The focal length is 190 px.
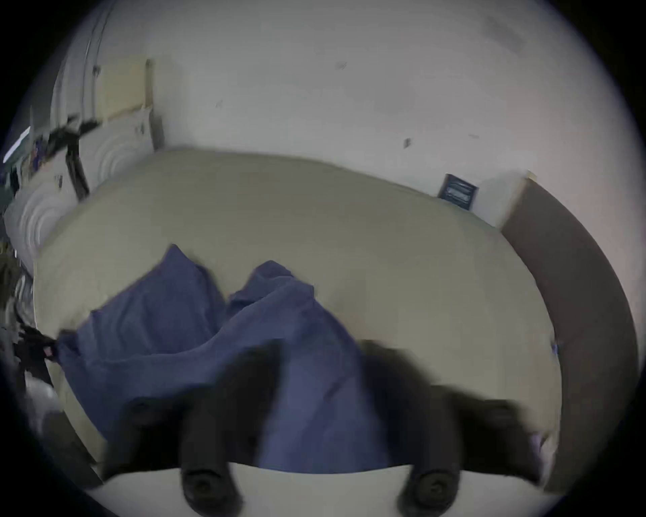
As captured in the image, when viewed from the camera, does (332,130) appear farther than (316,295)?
Yes

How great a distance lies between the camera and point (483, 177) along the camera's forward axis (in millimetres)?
615

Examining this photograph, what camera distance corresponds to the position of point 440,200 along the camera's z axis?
709 mm

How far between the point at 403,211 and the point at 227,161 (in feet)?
2.465

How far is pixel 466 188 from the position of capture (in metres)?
0.684

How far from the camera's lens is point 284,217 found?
43.2cm

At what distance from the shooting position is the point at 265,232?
384 millimetres

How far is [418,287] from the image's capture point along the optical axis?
330 mm

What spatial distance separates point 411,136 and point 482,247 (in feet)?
1.710

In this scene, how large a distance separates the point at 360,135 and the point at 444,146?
1.209 ft

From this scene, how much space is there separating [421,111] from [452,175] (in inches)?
12.27

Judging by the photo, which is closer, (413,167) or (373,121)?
(373,121)

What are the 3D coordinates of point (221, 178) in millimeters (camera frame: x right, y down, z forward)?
(-351, -276, 564)

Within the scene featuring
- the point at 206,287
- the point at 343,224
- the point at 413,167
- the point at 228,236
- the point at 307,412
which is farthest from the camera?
the point at 413,167

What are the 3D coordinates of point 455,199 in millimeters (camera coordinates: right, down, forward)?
(620, -278, 734)

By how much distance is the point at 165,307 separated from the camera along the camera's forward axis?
0.712ft

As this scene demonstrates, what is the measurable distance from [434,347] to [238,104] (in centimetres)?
118.2

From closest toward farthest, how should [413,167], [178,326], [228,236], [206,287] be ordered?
1. [178,326]
2. [206,287]
3. [228,236]
4. [413,167]

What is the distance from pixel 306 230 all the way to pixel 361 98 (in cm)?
64.8

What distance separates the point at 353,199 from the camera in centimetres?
55.4

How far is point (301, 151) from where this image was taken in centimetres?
80.3

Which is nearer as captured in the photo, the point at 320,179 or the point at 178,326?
the point at 178,326

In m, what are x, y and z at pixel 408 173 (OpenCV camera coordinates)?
(0.379, -0.379, 0.740)
